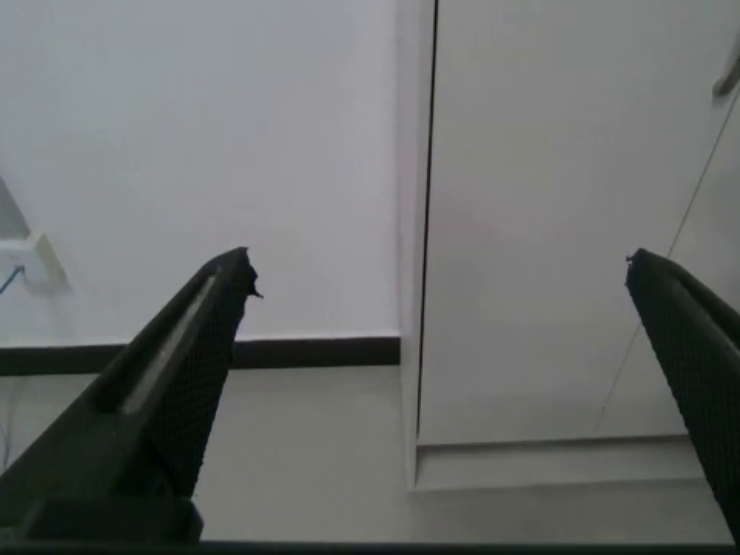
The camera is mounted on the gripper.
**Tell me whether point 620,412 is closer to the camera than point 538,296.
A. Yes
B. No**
B

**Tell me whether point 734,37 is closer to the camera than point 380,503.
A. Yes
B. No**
A

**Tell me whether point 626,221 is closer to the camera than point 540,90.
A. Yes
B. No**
B

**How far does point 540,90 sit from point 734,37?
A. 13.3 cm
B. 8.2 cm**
A

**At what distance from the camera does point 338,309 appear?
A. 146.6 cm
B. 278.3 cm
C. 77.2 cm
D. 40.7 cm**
C

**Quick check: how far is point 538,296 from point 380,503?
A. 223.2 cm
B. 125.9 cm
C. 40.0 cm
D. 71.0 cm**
C

